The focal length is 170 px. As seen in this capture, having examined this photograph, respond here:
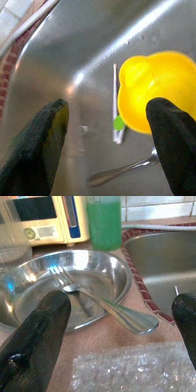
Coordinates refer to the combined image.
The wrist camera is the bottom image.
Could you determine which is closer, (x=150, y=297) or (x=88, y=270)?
(x=150, y=297)

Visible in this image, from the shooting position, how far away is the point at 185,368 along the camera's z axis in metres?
0.108

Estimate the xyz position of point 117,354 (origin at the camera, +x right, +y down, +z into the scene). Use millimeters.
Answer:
(15, 46, 124)

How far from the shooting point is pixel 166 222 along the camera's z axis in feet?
1.393

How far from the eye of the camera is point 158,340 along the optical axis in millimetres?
146

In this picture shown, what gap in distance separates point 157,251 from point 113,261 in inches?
9.55

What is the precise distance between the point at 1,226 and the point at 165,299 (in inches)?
14.42

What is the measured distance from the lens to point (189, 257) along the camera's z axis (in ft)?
1.424

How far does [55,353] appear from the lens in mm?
80

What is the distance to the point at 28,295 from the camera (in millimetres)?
227

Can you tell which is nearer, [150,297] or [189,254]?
[150,297]

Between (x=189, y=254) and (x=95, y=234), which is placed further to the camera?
(x=189, y=254)

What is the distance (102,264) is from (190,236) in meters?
0.297

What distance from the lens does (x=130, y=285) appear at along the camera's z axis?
0.180 meters

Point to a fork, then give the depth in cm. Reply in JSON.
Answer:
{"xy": [101, 304], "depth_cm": 17.8}

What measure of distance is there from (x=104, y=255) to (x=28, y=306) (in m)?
0.121

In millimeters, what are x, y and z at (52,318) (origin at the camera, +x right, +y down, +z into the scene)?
(-21, 11, 76)

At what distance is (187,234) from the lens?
39.7 cm
